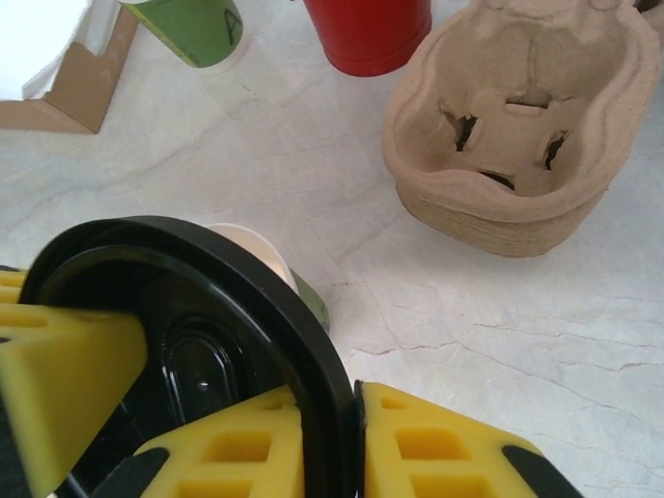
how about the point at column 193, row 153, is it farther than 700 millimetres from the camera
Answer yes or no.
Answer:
no
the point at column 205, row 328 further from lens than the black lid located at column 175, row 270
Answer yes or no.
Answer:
yes
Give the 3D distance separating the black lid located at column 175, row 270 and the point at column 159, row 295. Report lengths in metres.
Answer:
approx. 0.030 metres
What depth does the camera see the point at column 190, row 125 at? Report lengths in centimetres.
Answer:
approx. 36.9 centimetres
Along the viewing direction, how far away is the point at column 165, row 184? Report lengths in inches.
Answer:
approx. 14.2 inches
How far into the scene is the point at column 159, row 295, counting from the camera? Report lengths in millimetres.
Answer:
approx. 101 millimetres
